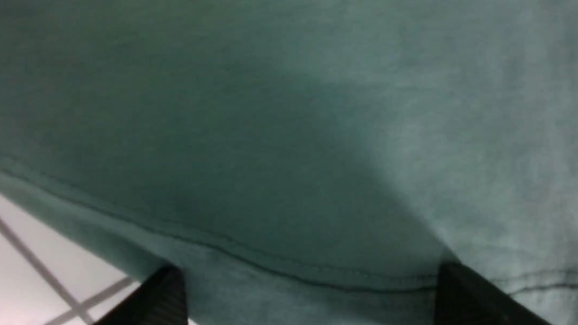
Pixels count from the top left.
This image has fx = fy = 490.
Pixel (x=363, y=116) lies at roughly 11.6 cm from the camera.
Along the camera's viewing axis, pixel (x=412, y=126) is 11.9 cm out.
From the lens, pixel (x=130, y=109) is about 11.0 cm away.
The range from the camera to pixel (x=66, y=310) is 12.9 cm.
From the lens, pixel (x=457, y=193) is about 12.5 cm away.
In this image, the depth of pixel (x=80, y=309) is roughly 12.9 cm.
